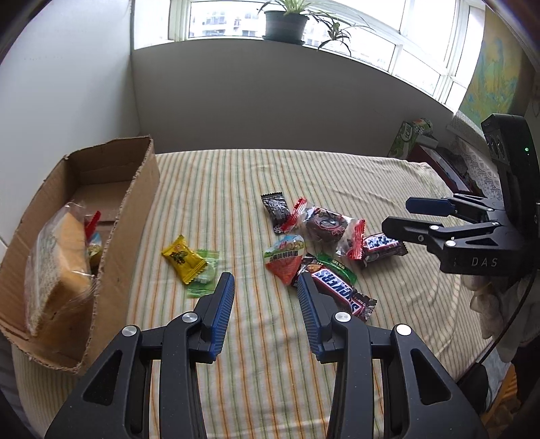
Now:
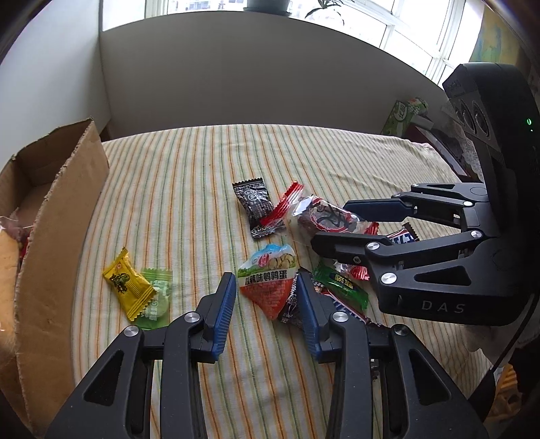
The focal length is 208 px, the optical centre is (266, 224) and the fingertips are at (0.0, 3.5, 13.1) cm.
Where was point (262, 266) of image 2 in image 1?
[282, 248]
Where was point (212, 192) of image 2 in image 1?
[245, 201]
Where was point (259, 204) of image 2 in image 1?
[280, 210]
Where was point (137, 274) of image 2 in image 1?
[193, 252]
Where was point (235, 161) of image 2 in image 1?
[261, 179]
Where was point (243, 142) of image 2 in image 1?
[267, 164]
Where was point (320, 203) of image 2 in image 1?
[320, 211]
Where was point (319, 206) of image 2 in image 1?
[320, 213]
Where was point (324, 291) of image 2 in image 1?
[323, 266]
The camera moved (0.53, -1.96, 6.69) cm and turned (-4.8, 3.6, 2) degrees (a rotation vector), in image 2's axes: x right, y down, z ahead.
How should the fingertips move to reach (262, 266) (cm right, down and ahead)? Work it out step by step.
Same point in image 1: (282, 248)
Lens distortion: small
Corrected for the turn = (282, 248) rotated by (4.8, -3.6, -2) degrees = (269, 230)
Shift in y = 230 - 266 = -36 px
Pixels from centre = 230 - 224 = 6 px
Depth = (focal length * move down - pixels from centre * move ahead) / shift = (208 * (-1.96) - 6 * 6.69) / (-36) = (-407.68 - 40.14) / (-36) = -447.82 / (-36) = 12.4 cm
Right of the camera = (x - centre x) * depth / focal length = (262 - 266) * 12.4 / 208 = -0.2 cm
Down from the camera = (y - centre y) * depth / focal length = (266 - 224) * 12.4 / 208 = 2.5 cm
From the fingertips = (right, down, depth) - fingertips = (-0.2, 2.5, 12.4) - (0.0, 3.5, 13.1) = (-0.2, -1.0, -0.7) cm
If I closed now, would that point be between the fingertips? maybe
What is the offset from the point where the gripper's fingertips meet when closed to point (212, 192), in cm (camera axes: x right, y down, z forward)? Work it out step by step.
Same point in image 1: (245, 201)
Lens distortion: too large to triangulate
Depth by eye ≈ 17.3 cm
Right of the camera = (x - centre x) * depth / focal length = (212 - 266) * 17.3 / 208 = -4.5 cm
Down from the camera = (y - centre y) * depth / focal length = (192 - 224) * 17.3 / 208 = -2.7 cm
From the fingertips = (right, down, depth) - fingertips = (-4.5, -2.7, 17.3) - (0.0, 3.5, 13.1) = (-4.5, -6.2, 4.2) cm
If I closed now, would that point be between the fingertips? no
